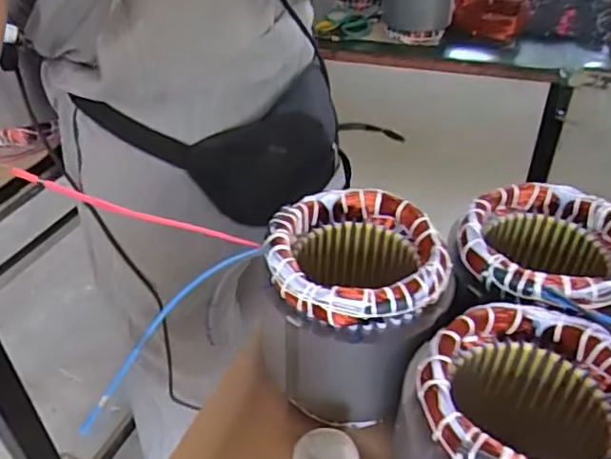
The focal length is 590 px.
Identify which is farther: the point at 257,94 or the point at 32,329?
the point at 32,329

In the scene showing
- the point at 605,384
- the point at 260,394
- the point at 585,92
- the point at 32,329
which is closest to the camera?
the point at 605,384

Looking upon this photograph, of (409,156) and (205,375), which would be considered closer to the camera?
(205,375)

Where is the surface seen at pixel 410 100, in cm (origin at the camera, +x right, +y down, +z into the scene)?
(23.2, -28.5, 130.9)

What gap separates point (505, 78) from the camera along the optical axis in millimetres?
1222

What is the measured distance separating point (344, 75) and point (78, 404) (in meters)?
0.98

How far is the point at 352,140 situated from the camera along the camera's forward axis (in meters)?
1.35

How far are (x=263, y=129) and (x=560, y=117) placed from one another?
0.85m

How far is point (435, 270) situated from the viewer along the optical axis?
44.0 centimetres

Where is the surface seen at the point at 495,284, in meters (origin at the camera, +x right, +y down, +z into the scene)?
(0.144, 0.042, 0.452)

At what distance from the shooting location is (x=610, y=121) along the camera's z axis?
121.5 centimetres

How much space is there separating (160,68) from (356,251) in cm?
24.8

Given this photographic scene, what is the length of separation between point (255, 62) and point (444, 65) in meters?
0.76

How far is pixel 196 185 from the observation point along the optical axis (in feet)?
2.15

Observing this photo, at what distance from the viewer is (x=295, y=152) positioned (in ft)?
2.13

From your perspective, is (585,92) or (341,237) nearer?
(341,237)

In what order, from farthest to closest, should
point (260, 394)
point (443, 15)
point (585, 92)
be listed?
point (443, 15) > point (585, 92) > point (260, 394)

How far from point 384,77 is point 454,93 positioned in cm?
15.5

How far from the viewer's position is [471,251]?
477mm

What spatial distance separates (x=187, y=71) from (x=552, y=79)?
0.90 metres

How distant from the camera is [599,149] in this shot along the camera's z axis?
4.134ft

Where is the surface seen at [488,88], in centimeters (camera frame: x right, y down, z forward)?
(38.4, -29.7, 124.5)

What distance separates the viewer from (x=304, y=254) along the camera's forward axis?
1.651 ft
